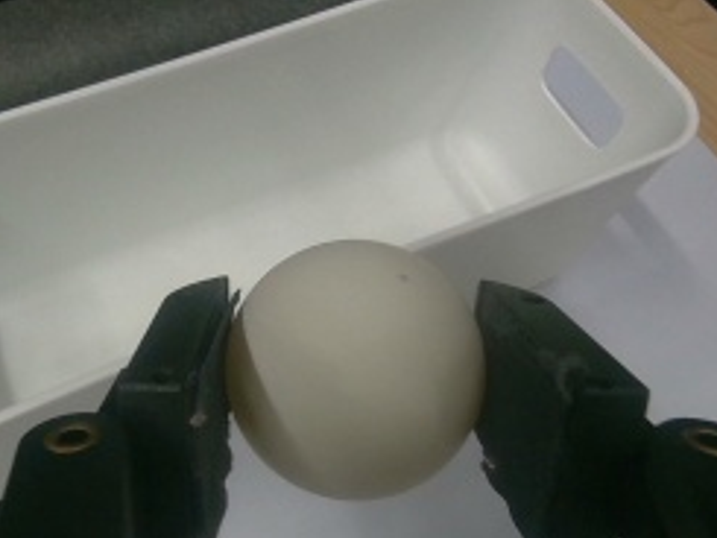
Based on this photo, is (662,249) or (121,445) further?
(662,249)

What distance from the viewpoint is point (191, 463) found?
0.072m

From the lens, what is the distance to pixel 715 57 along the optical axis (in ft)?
1.306

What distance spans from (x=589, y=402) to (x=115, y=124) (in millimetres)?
186

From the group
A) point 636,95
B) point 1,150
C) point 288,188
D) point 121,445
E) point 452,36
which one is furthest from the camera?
point 288,188

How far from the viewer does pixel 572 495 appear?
2.97 inches

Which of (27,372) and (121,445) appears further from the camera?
(27,372)

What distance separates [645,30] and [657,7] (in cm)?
2.4

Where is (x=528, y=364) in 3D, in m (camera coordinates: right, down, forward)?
(0.021, 0.012, 0.081)

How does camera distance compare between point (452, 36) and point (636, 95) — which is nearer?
point (636, 95)

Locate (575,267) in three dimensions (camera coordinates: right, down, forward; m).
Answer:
(0.094, 0.000, 0.291)

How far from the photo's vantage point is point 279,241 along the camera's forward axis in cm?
28.6

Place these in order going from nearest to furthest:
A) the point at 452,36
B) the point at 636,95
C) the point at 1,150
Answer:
the point at 1,150 < the point at 636,95 < the point at 452,36

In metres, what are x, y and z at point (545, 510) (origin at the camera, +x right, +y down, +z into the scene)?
(0.022, 0.029, 0.077)

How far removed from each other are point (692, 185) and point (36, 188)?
0.290m

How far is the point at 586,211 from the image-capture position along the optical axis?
0.216 metres

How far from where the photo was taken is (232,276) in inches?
10.89

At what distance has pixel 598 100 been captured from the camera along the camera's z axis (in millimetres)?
329

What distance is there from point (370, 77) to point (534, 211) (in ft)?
0.323

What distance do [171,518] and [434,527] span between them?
6.99 inches

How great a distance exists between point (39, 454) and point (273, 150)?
212mm

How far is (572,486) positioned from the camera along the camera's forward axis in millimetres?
75

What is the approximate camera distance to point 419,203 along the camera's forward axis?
0.986ft
